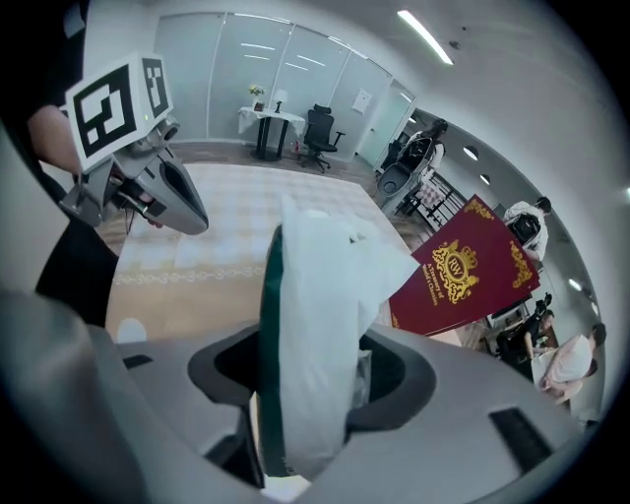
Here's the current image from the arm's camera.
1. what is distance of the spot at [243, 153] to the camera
83in.
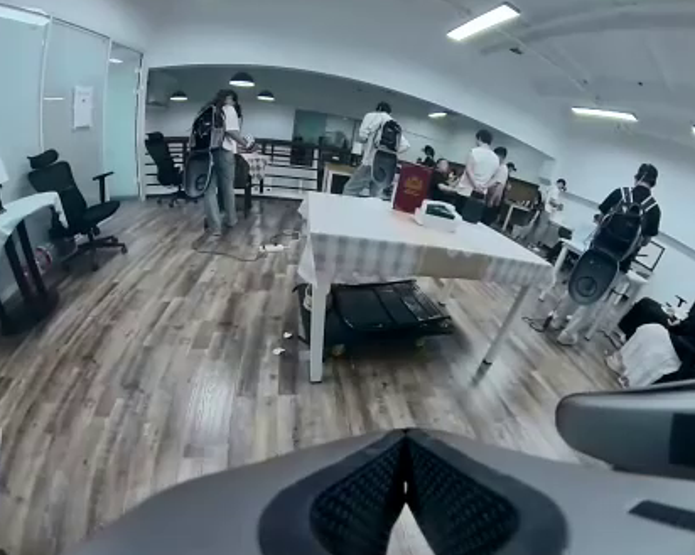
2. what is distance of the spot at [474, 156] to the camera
113in.
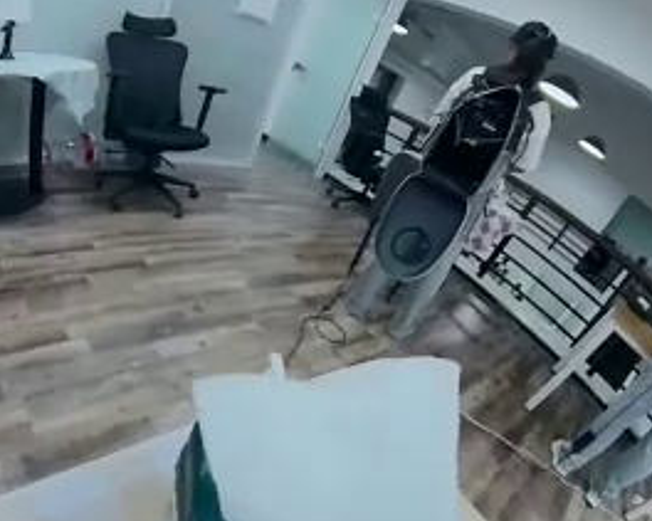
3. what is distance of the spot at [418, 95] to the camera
173in.
